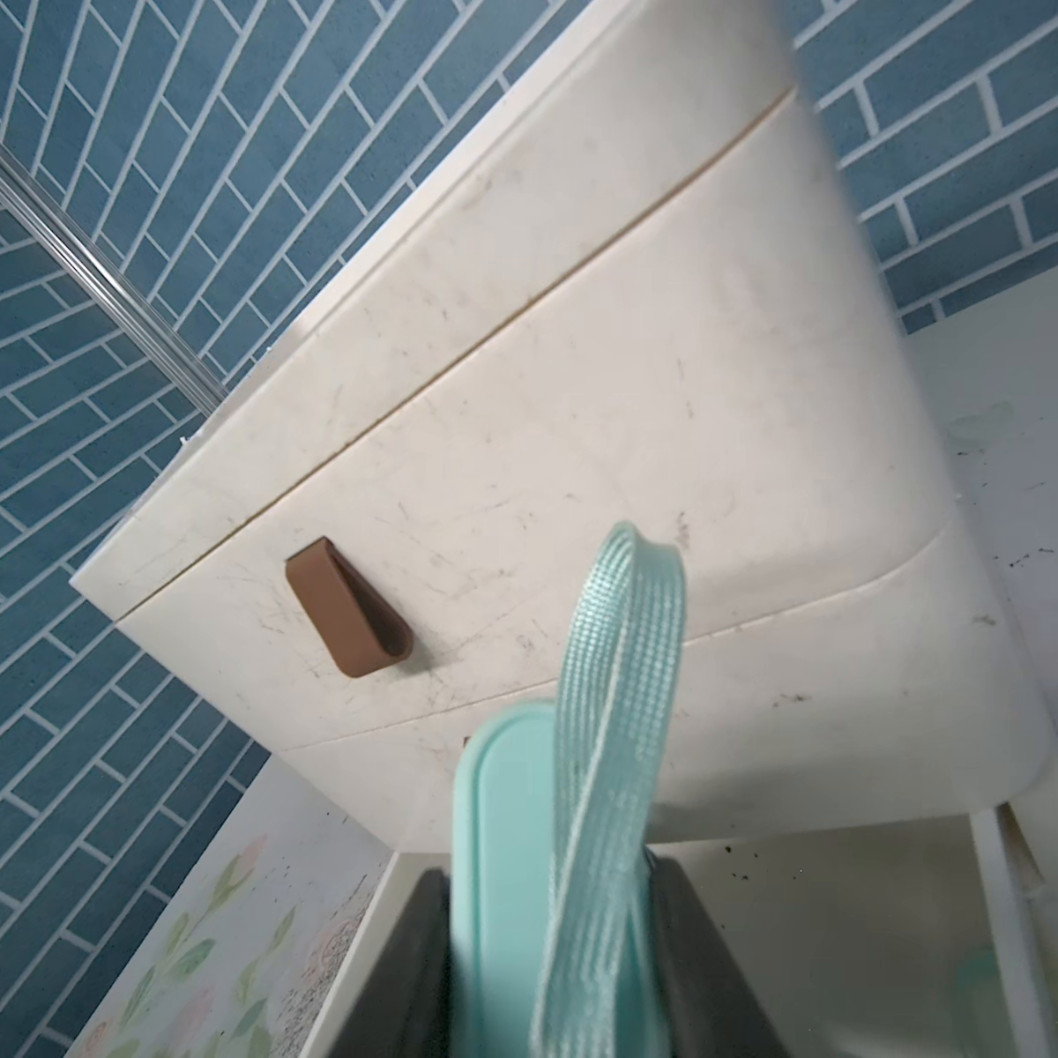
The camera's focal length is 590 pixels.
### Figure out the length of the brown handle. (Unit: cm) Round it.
approx. 4 centimetres

